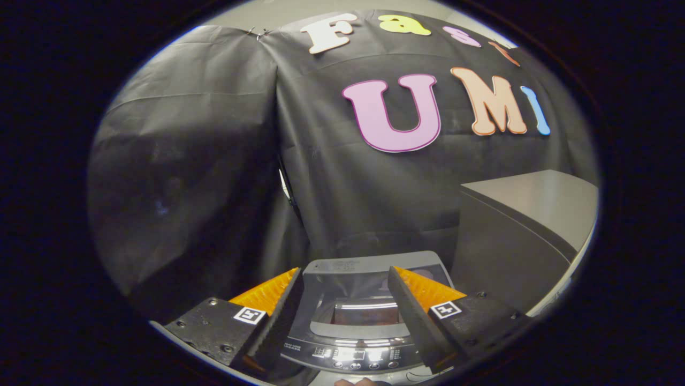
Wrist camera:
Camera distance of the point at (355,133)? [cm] roughly 38.3 centimetres
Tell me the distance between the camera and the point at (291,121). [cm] roughly 37.4 centimetres
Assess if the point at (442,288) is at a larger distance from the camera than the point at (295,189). no
